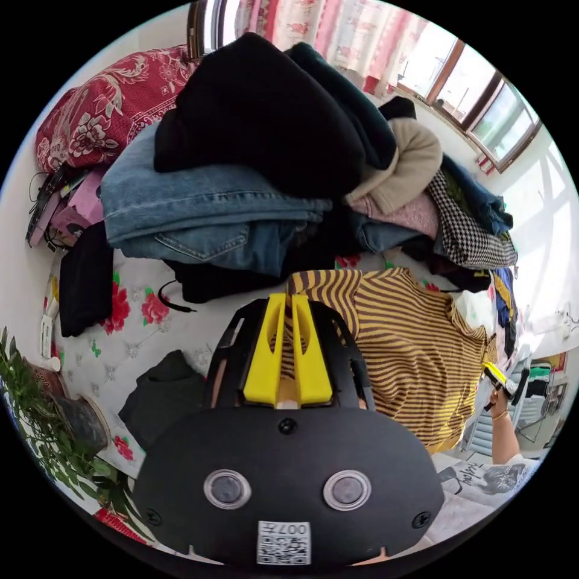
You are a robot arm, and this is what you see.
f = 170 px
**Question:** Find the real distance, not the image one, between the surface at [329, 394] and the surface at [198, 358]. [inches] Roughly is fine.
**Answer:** ~14 in.

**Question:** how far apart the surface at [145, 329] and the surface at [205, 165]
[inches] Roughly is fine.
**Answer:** ~15 in.

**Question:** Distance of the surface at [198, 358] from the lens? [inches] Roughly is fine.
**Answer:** ~13 in.

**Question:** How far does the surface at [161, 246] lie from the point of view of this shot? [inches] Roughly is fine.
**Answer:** ~7 in.

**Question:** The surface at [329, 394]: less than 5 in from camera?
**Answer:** Yes.

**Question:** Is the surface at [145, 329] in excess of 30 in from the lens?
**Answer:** No.

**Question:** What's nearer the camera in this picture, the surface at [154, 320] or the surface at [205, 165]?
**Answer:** The surface at [205, 165].

